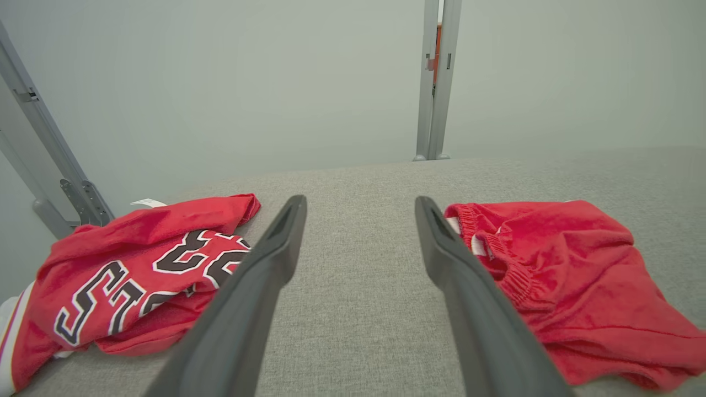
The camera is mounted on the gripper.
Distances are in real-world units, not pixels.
**How far is point (643,290) to point (144,229)?**
It's about 38.9 cm.

**How far is point (342,302) to point (293,21)?**
It's about 59.7 cm.

**How far is point (458,380) to point (411,70)?**
It's about 62.6 cm.

**Depth-wise, how much farther is point (593,247) than point (458,380)?**
My estimate is 2.6 cm.

**Could you estimate how far point (342,302) is from the camera?**
22.6 cm from the camera.

